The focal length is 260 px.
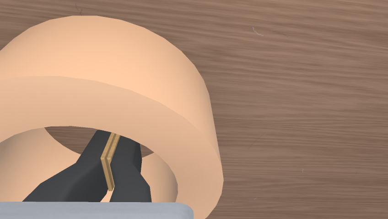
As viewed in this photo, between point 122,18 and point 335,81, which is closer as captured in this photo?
point 122,18

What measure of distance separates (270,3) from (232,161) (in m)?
0.105

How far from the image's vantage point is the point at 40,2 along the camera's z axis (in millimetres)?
108

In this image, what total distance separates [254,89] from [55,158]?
4.68 inches

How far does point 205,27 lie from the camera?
4.65 inches

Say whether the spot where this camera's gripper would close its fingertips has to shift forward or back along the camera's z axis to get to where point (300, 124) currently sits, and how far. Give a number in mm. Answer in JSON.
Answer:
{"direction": "forward", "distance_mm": 32}

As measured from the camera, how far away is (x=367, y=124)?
164 mm

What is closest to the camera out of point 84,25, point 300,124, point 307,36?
point 84,25

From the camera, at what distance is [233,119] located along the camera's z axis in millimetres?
155

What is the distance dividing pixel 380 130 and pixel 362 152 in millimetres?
20

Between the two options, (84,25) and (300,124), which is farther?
(300,124)

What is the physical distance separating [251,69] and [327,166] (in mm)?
107

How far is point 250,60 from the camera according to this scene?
0.428 feet

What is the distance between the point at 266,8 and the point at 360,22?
46mm

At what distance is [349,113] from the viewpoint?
15.7 centimetres

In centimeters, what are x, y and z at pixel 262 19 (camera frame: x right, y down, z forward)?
(3.0, -4.0, 11.7)

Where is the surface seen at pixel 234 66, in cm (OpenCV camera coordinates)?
(2.0, -2.1, 13.2)

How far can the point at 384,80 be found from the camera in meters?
0.143

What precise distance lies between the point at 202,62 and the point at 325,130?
93 millimetres

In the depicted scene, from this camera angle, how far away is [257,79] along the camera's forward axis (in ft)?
0.451

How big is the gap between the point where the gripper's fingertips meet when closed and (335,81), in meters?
0.118

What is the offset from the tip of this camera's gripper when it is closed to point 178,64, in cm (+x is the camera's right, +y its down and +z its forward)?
(2.9, -3.7, -1.6)

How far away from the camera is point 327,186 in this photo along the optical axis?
205mm

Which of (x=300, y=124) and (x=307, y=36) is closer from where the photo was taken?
(x=307, y=36)

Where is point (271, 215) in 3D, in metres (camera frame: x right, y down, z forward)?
(0.067, 0.092, 0.229)

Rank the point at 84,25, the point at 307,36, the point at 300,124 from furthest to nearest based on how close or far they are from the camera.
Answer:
the point at 300,124 → the point at 307,36 → the point at 84,25
